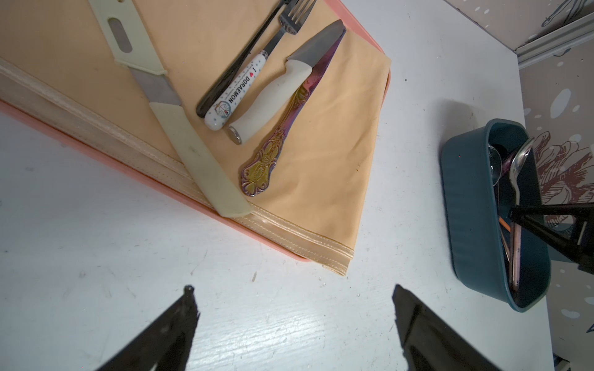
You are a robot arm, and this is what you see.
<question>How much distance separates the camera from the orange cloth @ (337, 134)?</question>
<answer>Roughly 23.1 centimeters from the viewpoint.</answer>
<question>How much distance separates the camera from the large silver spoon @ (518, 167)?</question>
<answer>Roughly 32.3 centimeters from the viewpoint.</answer>
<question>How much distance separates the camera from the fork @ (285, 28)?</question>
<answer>Roughly 21.5 centimeters from the viewpoint.</answer>
